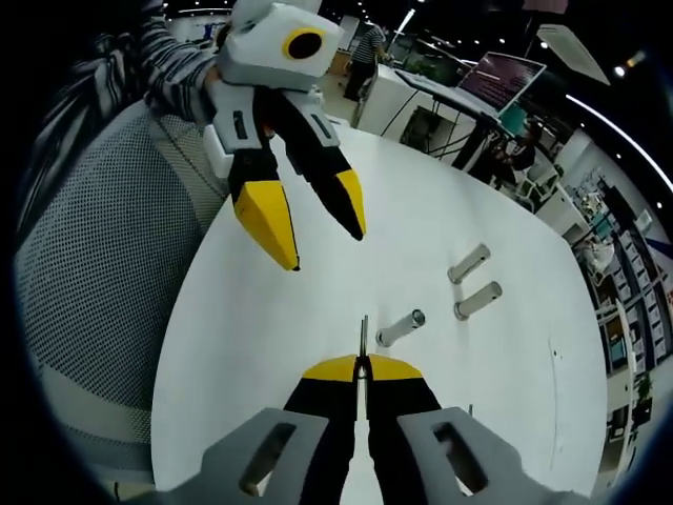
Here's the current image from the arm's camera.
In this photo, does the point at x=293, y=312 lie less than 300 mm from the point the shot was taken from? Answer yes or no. yes
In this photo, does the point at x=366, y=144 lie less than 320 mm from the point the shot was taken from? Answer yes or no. no
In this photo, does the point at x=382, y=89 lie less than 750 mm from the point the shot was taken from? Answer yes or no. no
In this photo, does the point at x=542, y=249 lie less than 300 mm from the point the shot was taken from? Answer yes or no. no
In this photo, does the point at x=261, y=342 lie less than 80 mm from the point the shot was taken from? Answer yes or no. no
